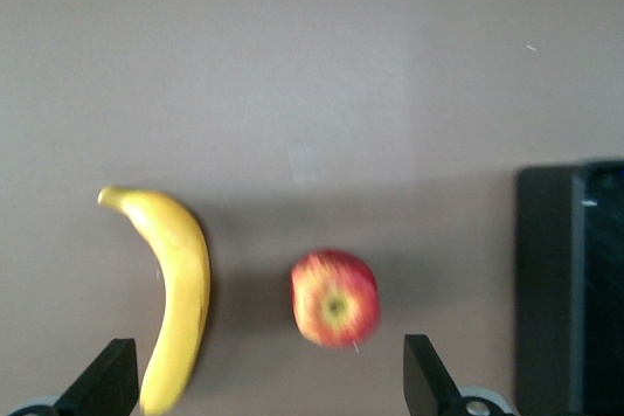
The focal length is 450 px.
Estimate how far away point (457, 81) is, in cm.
38.5
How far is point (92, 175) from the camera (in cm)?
37.9
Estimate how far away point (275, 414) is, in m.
0.396
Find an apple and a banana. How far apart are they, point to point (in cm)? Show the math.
Apple: pixel (335, 293), depth: about 33.1 cm
Banana: pixel (172, 231), depth: about 35.1 cm
Gap in the image plane: about 13.2 cm
Depth gap = 35.1 - 33.1 = 2.0 cm
Distance = sqrt(gap in the image plane^2 + depth gap^2) = sqrt(13.2^2 + 2.0^2) = 13.4 cm
